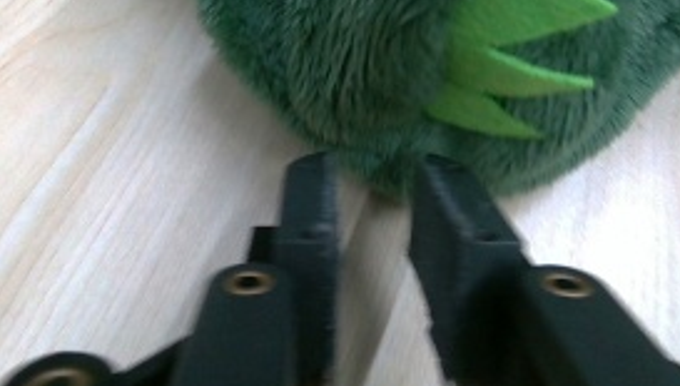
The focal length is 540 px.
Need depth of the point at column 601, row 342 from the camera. 2.4 in
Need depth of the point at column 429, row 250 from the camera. 3.5 in
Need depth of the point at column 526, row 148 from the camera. 3.8 in
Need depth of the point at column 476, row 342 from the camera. 3.1 in
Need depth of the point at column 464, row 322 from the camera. 3.0 in
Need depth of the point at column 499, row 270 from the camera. 3.0 in
